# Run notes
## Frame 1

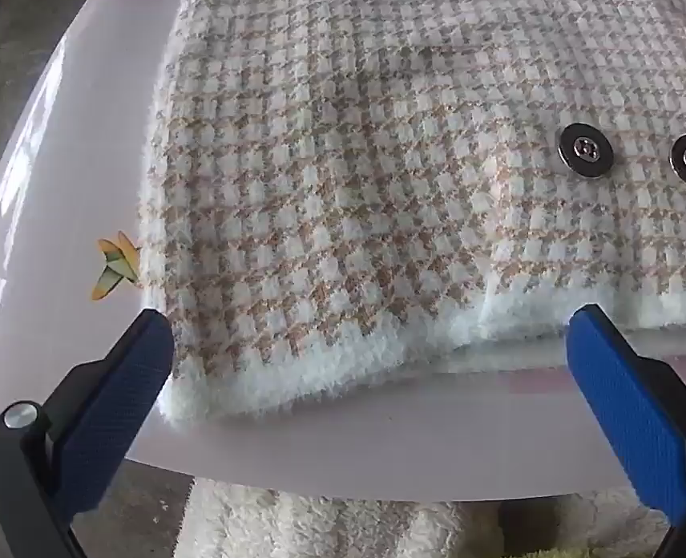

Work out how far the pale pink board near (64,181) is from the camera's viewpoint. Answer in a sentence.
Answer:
The distance between the camera and the pale pink board near (64,181) comes out to 0.225 meters.
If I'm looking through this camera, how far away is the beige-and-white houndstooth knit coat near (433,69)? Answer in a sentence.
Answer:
From the lens, the beige-and-white houndstooth knit coat near (433,69) is about 0.225 meters away.
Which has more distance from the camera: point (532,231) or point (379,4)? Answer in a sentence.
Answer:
Of point (379,4) and point (532,231), the one with the larger depth is point (379,4).
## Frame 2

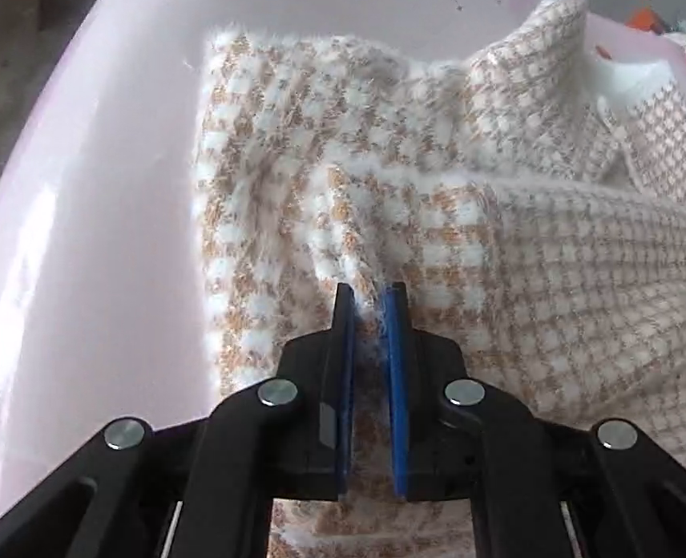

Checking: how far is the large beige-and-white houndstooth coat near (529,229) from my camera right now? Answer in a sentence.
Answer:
Looking through the camera, the large beige-and-white houndstooth coat near (529,229) is about 0.173 meters away.
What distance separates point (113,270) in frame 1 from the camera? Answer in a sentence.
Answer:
From where the picture was taken, point (113,270) in frame 1 is about 0.210 meters away.
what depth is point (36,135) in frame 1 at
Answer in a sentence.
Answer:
The distance between the camera and point (36,135) in frame 1 comes out to 0.237 meters.
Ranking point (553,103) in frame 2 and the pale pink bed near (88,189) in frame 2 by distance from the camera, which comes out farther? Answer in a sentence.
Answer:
Comparing how far point (553,103) in frame 2 and the pale pink bed near (88,189) in frame 2 are from the camera, the farther is point (553,103) in frame 2.
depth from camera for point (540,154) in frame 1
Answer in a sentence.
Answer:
Relative to the camera, point (540,154) in frame 1 sits at a depth of 0.200 meters.
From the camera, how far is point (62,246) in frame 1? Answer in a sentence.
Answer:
The distance between the lens and point (62,246) in frame 1 is 0.215 meters.
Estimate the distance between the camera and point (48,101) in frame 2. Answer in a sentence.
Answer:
Along the camera's viewing axis, point (48,101) in frame 2 is 0.162 meters out.
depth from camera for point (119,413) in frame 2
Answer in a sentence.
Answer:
The distance between the camera and point (119,413) in frame 2 comes out to 0.129 meters.
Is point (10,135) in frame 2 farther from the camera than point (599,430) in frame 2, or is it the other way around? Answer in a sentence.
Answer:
Of the pair point (10,135) in frame 2 and point (599,430) in frame 2, the one farther out is point (10,135) in frame 2.
